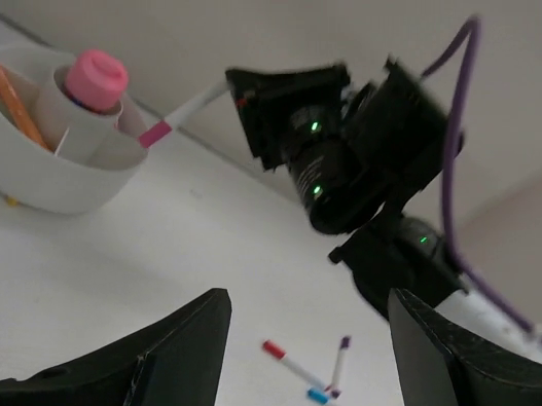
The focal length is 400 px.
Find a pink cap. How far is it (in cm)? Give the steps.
Pixel: (98, 77)
Edge pixels: (81, 103), (113, 56)
Span in the image = √((113 − 81)² + (103 − 56)²) = 57 px
Real span ≈ 5.0 cm
Depth = focal length × real span ÷ span in the image = 400 × 5.0 ÷ 57 = 35.1 cm
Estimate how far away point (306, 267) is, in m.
0.714
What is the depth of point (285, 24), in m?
0.570
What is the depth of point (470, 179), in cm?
86.9
